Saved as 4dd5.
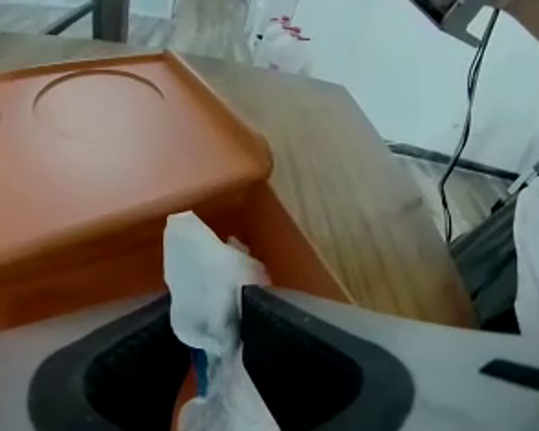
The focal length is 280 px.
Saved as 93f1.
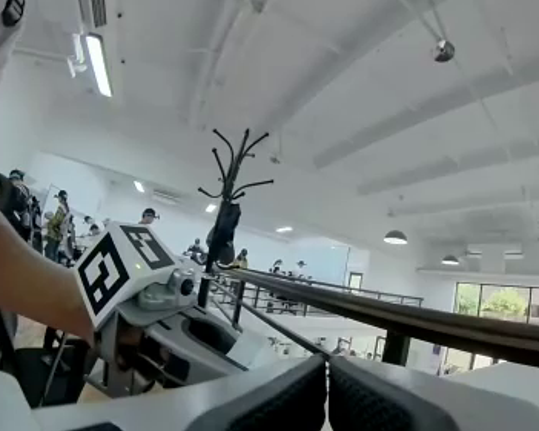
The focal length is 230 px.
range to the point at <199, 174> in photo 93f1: 760.7 centimeters.
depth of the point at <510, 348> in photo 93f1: 24.2 centimeters.
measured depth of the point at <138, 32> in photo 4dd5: 230.2 centimeters.
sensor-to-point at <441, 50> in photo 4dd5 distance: 154.0 centimeters.
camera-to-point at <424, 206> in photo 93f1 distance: 604.5 centimeters.
